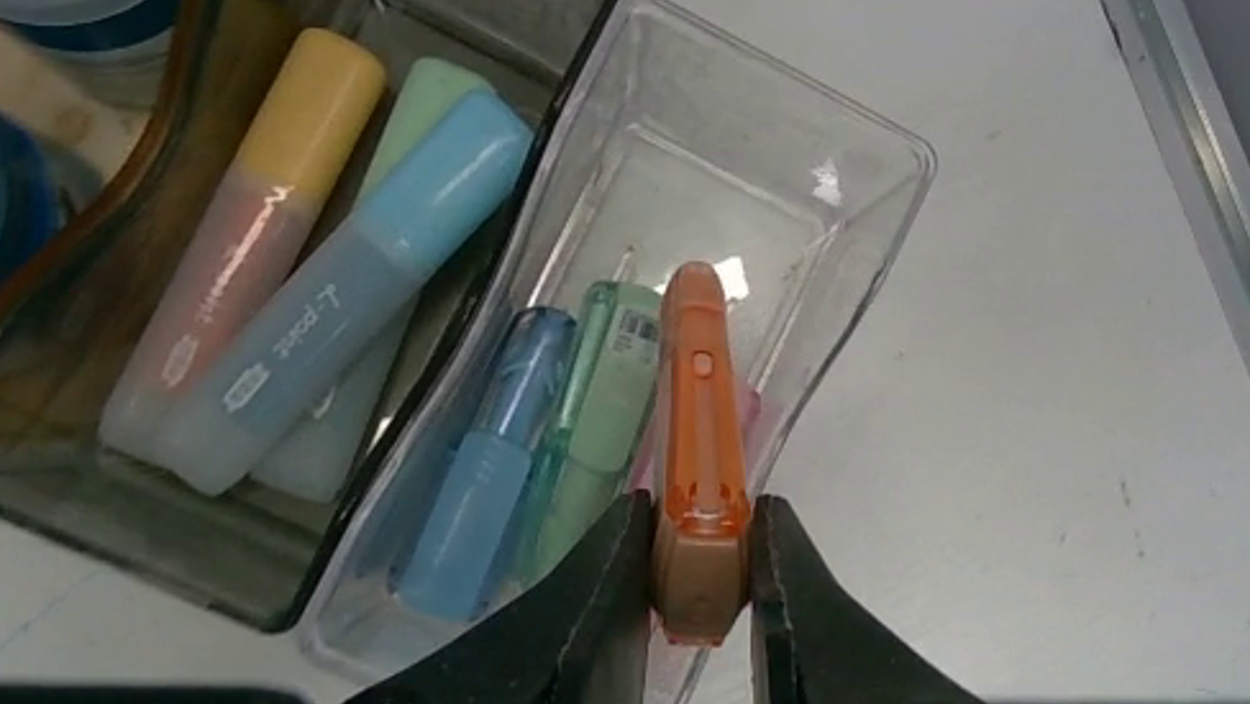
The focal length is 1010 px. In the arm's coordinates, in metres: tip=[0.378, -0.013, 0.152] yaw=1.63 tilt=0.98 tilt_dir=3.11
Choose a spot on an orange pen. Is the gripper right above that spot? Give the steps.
Orange pen: at (703, 472)
Where the gripper would land: (703, 523)
Gap right in the picture ≈ -0.002 m
Gap up in the picture ≈ 0.007 m
Picture right, in the arm's axes = (cos(yaw), sin(yaw)) = (cos(1.63), sin(1.63)) = (-0.059, 0.998)
Picture up, in the arm's axes = (-sin(yaw), cos(yaw)) = (-0.998, -0.059)
Move = gap right × picture right + gap up × picture up = -0.002 × (-0.059, 0.998) + 0.007 × (-0.998, -0.059) = (-0.007, -0.002) m
Goal = tip + move = (0.378, -0.013) + (-0.007, -0.002) = (0.371, -0.015) m
Length of the move = √((-0.007)² + (-0.002)²) = 0.007 m
Lined up (within 0.02 m)? 0.007 < 0.02, so yes
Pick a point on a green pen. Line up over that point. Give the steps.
Green pen: at (582, 462)
Where the gripper would land: (703, 523)
Gap right in the picture ≈ -0.022 m
Gap up in the picture ≈ 0.013 m
Picture right, in the arm's axes = (cos(yaw), sin(yaw)) = (cos(1.63), sin(1.63)) = (-0.059, 0.998)
Picture up, in the arm's axes = (-sin(yaw), cos(yaw)) = (-0.998, -0.059)
Move = gap right × picture right + gap up × picture up = -0.022 × (-0.059, 0.998) + 0.013 × (-0.998, -0.059) = (-0.012, -0.023) m
Goal = tip + move = (0.378, -0.013) + (-0.012, -0.023) = (0.366, -0.036) m
Length of the move = √((-0.012)² + (-0.023)²) = 0.026 m
Lined up before moving (within 0.02 m)? 0.026 ≥ 0.02, so no
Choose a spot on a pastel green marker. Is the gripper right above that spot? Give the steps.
Pastel green marker: at (311, 462)
Where the gripper would land: (703, 523)
Gap right in the picture ≈ -0.090 m
Gap up in the picture ≈ 0.012 m
Picture right, in the arm's axes = (cos(yaw), sin(yaw)) = (cos(1.63), sin(1.63)) = (-0.059, 0.998)
Picture up, in the arm's axes = (-sin(yaw), cos(yaw)) = (-0.998, -0.059)
Move = gap right × picture right + gap up × picture up = -0.090 × (-0.059, 0.998) + 0.012 × (-0.998, -0.059) = (-0.007, -0.091) m
Goal = tip + move = (0.378, -0.013) + (-0.007, -0.091) = (0.371, -0.104) m
Length of the move = √((-0.007)² + (-0.091)²) = 0.091 m
Lined up (within 0.02 m)? 0.091 ≥ 0.02, so no
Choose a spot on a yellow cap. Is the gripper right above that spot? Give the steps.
Yellow cap: at (321, 101)
Where the gripper would land: (703, 523)
Gap right in the picture ≈ -0.089 m
Gap up in the picture ≈ 0.103 m
Picture right, in the arm's axes = (cos(yaw), sin(yaw)) = (cos(1.63), sin(1.63)) = (-0.059, 0.998)
Picture up, in the arm's axes = (-sin(yaw), cos(yaw)) = (-0.998, -0.059)
Move = gap right × picture right + gap up × picture up = -0.089 × (-0.059, 0.998) + 0.103 × (-0.998, -0.059) = (-0.098, -0.095) m
Goal = tip + move = (0.378, -0.013) + (-0.098, -0.095) = (0.280, -0.108) m
Length of the move = √((-0.098)² + (-0.095)²) = 0.136 m
Lined up (within 0.02 m)? 0.136 ≥ 0.02, so no
